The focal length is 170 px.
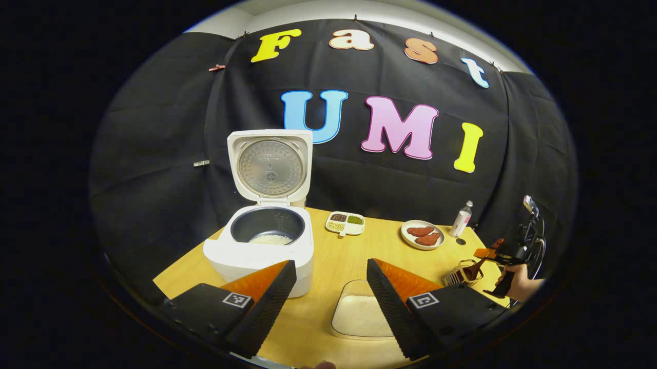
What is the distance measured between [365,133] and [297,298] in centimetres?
75.7

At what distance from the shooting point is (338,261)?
18.92 inches

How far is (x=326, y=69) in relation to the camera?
610 mm

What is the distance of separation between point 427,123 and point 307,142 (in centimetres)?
60.3

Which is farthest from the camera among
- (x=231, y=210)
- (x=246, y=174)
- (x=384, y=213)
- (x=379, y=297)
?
(x=231, y=210)

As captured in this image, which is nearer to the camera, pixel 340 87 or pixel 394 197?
pixel 340 87

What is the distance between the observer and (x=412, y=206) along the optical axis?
78.7 cm

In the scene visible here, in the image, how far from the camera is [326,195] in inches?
33.45

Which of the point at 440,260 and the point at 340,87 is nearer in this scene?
the point at 440,260

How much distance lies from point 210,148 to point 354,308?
1.118 meters

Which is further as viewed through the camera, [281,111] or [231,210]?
[231,210]

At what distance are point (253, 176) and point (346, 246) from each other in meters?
0.417

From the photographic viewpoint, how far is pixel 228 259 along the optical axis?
0.779 ft

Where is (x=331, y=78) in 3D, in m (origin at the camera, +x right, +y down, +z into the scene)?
(0.008, -0.601, 0.626)

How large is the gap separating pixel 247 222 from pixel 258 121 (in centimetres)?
63.8

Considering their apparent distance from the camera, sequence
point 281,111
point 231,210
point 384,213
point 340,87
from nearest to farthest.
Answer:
point 340,87
point 281,111
point 384,213
point 231,210

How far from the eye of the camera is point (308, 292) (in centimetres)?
34.8

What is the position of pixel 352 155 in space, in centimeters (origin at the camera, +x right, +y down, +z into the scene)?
(10.7, -17.4, 75.4)

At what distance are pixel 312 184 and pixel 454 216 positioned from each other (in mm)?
866

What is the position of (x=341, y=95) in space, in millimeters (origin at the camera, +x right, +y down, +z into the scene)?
(54, -489, 655)

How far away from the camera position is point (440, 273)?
38.5 centimetres

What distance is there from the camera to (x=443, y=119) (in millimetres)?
593

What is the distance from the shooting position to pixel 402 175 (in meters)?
0.743
